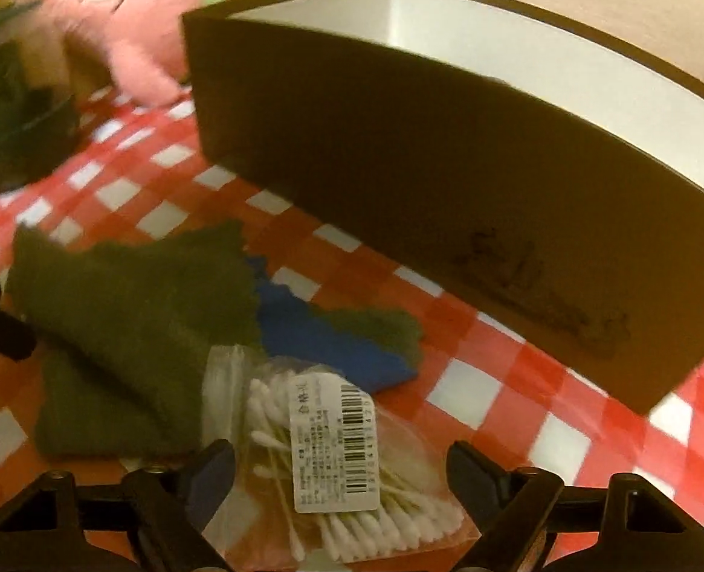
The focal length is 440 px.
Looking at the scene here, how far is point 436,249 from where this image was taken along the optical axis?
0.228m

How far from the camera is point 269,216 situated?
0.914 feet

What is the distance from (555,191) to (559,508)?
0.126 metres

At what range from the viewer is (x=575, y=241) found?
170 mm

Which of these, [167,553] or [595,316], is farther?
[595,316]

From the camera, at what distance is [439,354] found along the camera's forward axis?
0.214 m

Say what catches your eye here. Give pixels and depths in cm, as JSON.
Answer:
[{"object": "box", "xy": [433, 176], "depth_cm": 20.2}, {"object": "towel", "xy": [131, 339], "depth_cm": 17.5}]

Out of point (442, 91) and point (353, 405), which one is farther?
point (442, 91)

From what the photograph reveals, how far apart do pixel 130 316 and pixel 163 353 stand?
0.088 feet

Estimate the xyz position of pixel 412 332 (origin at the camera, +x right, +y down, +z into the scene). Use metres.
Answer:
(0.030, 0.023, 0.220)

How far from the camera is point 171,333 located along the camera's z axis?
18.1 cm

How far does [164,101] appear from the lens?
0.390 meters

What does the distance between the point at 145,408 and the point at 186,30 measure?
0.754 ft

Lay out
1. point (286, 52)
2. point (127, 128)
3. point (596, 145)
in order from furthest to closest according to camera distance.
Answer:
1. point (127, 128)
2. point (286, 52)
3. point (596, 145)

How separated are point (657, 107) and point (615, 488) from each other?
1.157ft

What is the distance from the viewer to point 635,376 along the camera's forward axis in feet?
0.600

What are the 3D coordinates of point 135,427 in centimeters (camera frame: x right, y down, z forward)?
(-8.9, 5.6, 16.4)

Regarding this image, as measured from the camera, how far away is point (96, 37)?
342mm
